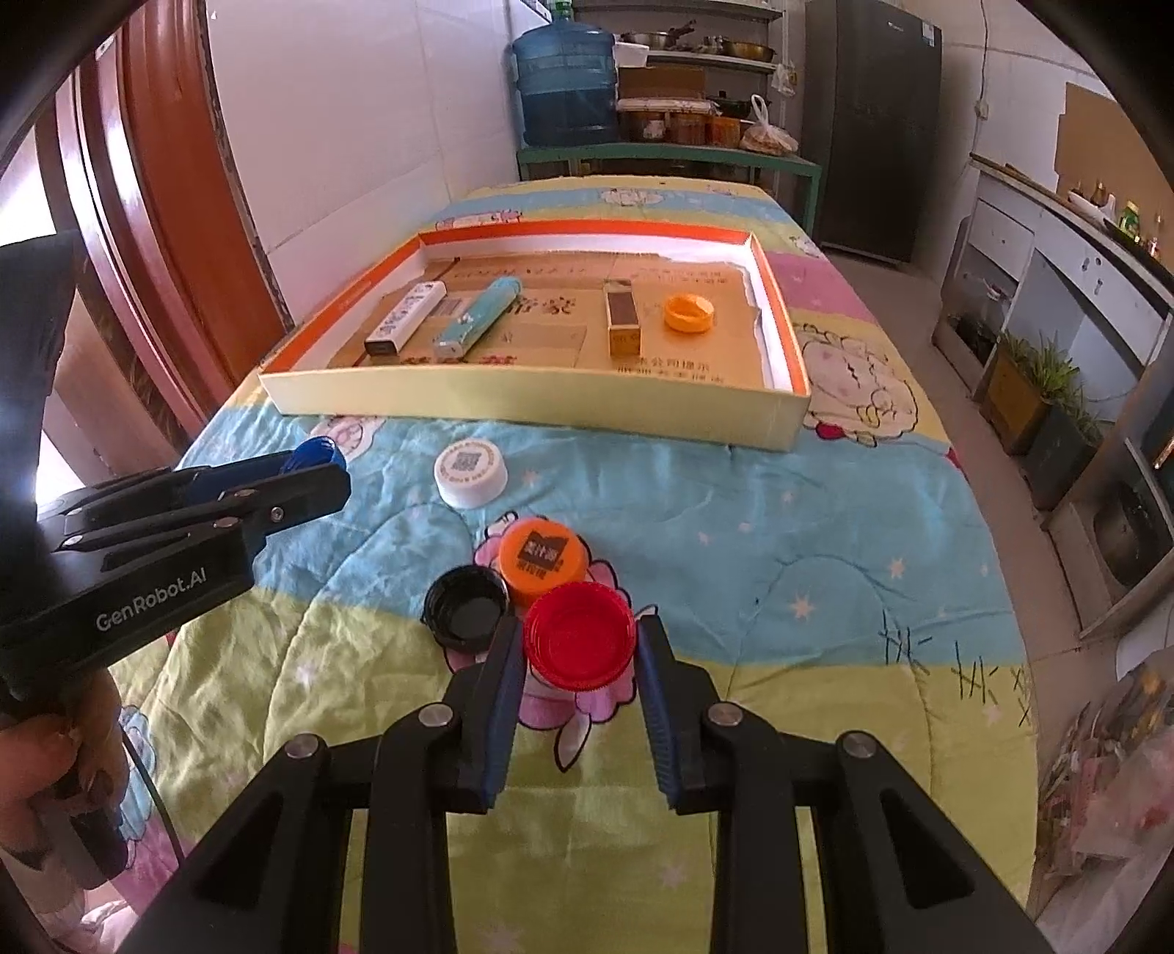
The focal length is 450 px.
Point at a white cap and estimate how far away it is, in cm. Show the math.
Position in the image: (469, 470)
Edges: (436, 484), (504, 462)
Span in the image = sqrt((504 - 436)**2 + (484 - 462)**2) = 71 px
True span ~ 2.9 cm
Distance from the camera = focal length * true span / span in the image = 450 * 2.9 / 71 = 18.4 cm
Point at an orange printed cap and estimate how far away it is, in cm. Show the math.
Position in the image: (541, 560)
Edges: (501, 574), (578, 536)
Span in the image = sqrt((578 - 501)**2 + (574 - 536)**2) = 86 px
True span ~ 2.9 cm
Distance from the camera = focal length * true span / span in the image = 450 * 2.9 / 86 = 15.2 cm
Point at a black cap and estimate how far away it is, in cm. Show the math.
Position in the image: (469, 605)
Edges: (443, 647), (486, 567)
Span in the image = sqrt((486 - 443)**2 + (647 - 567)**2) = 91 px
True span ~ 3.1 cm
Distance from the camera = focal length * true span / span in the image = 450 * 3.1 / 91 = 15.3 cm
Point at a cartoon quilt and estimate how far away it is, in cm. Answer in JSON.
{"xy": [772, 529], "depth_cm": 16.6}
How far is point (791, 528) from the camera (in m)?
0.17
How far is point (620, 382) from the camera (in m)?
0.18
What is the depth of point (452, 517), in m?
0.18
